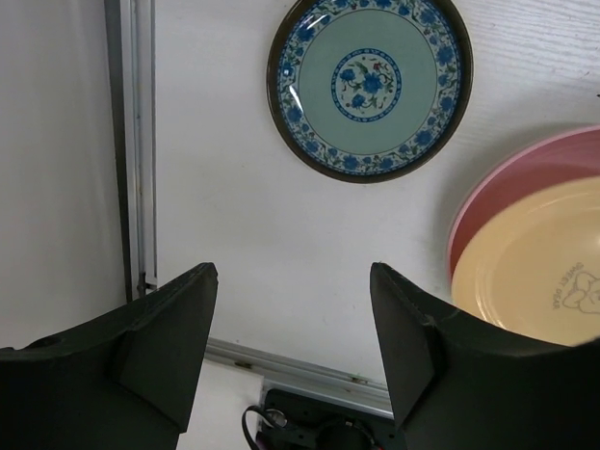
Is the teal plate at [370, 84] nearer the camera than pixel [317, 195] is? yes
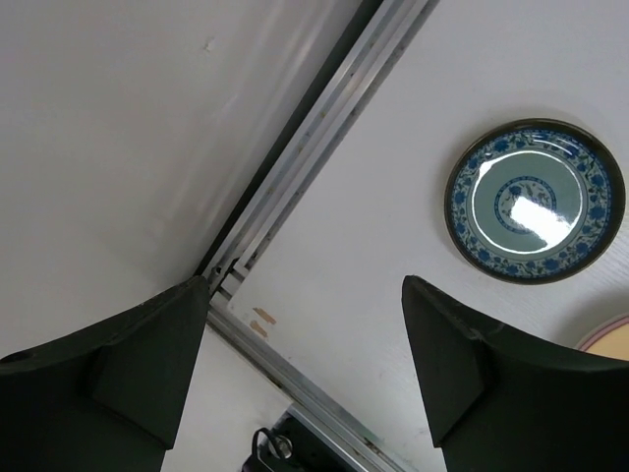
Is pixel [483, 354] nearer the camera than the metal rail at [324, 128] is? yes
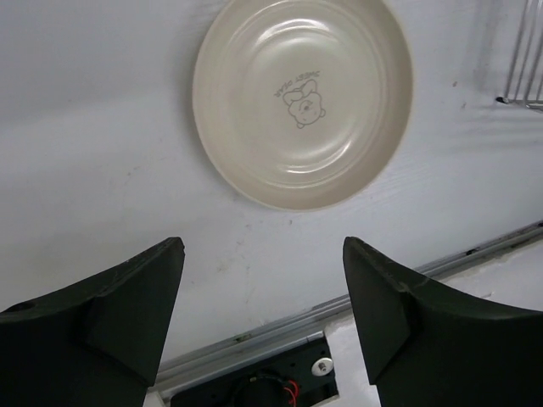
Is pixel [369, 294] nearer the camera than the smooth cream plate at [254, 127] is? yes
